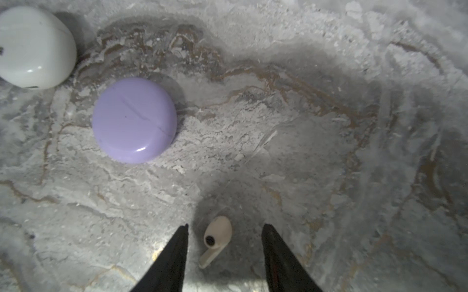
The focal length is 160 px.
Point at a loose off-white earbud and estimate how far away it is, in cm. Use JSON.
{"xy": [218, 233], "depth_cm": 9.8}
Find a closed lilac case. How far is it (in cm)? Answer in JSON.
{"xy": [134, 120], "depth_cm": 9.4}
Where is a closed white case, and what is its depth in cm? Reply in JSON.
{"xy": [33, 48], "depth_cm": 9.9}
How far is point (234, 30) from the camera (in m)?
0.12
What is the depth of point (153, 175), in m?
0.11
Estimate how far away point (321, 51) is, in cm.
11.5
